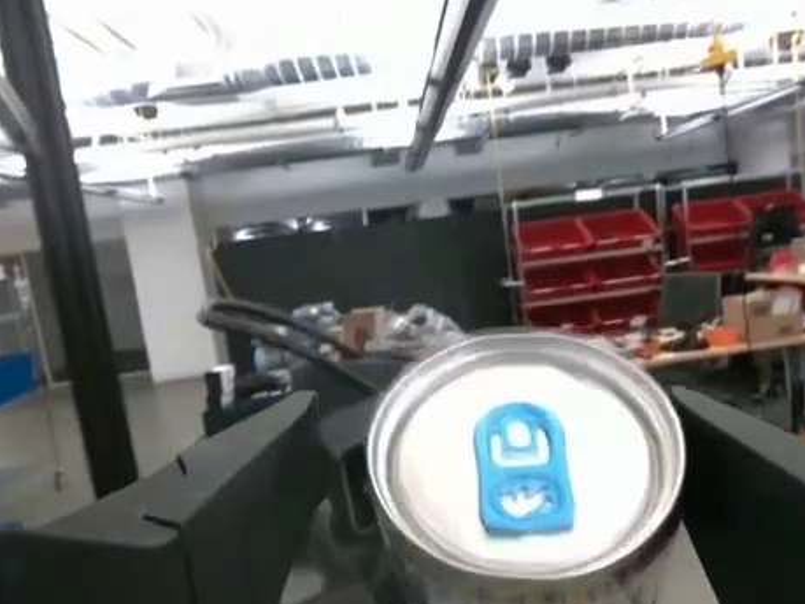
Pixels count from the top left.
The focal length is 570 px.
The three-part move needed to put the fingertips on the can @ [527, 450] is one centimetre to the right, zero centimetres down and one centimetre back.
